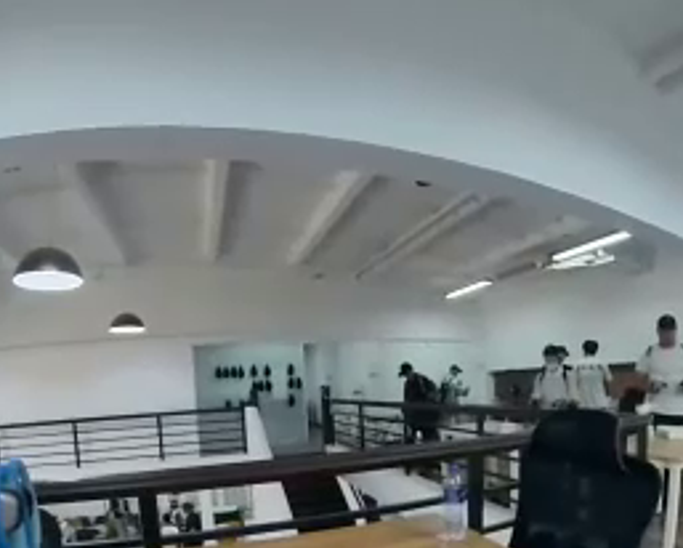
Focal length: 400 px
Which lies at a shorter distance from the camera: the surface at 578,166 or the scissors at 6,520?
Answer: It's the scissors at 6,520.
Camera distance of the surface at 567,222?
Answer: Depth: 5.15 metres.
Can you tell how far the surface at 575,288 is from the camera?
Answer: 5.71 metres from the camera.
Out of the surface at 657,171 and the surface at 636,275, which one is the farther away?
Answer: I think the surface at 636,275.
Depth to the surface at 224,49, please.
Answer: Somewhere near 1.53 metres.
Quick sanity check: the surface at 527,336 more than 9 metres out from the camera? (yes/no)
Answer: no
